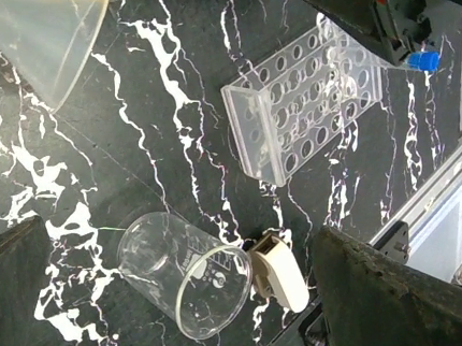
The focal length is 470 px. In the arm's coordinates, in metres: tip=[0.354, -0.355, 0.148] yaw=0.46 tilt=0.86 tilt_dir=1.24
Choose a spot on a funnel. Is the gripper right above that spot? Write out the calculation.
Funnel: at (39, 24)
Going straight down, the gripper lands at: (23, 148)
Gap right in the image ≈ 0.014 m
Gap up in the image ≈ 0.062 m
Image right, in the arm's axes = (cos(yaw), sin(yaw)) = (cos(0.46), sin(0.46)) = (0.896, 0.444)
Image up, in the arm's axes = (-sin(yaw), cos(yaw)) = (-0.444, 0.896)
Move = gap right * image right + gap up * image up = 0.014 * (0.896, 0.444) + 0.062 * (-0.444, 0.896) = (-0.015, 0.062) m
Goal = tip + move = (0.354, -0.355) + (-0.015, 0.062) = (0.339, -0.293) m
Distance to move = sqrt((-0.015)^2 + 0.062^2) = 0.064 m
Lined up (within 0.02 m)? 0.064 >= 0.02, so no
